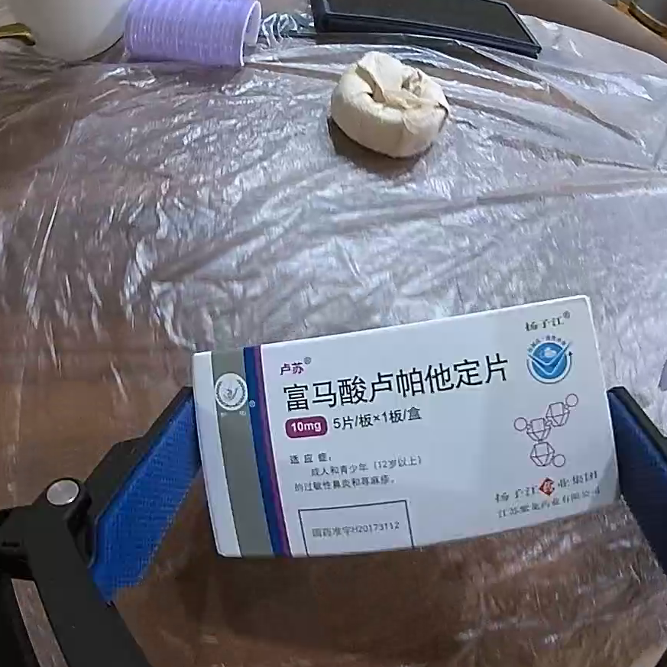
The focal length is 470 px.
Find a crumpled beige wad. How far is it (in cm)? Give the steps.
Position in the image: (390, 114)
Edges: (337, 81), (439, 132)
Apparent size = √((439 - 337)² + (132 - 81)²) = 114 px
Physical size ≈ 5.5 cm
Depth = focal length × physical size / apparent size = 470 × 5.5 / 114 = 22.7 cm
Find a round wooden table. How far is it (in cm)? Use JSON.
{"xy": [23, 351], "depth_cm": 13.1}
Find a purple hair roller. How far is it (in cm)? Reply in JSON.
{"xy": [192, 26], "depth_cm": 20.1}
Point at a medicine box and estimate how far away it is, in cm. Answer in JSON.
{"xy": [406, 427], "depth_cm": 10.3}
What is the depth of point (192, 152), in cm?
19.4
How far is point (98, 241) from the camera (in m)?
0.161
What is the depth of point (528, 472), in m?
0.098
